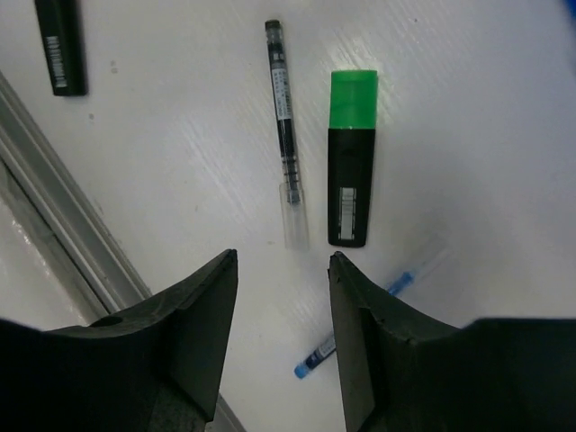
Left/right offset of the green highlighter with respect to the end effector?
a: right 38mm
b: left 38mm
a: right 38mm
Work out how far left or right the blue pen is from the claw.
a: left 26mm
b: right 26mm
b: right 26mm
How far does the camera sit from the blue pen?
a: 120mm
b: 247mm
b: 247mm
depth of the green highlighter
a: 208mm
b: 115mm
a: 208mm
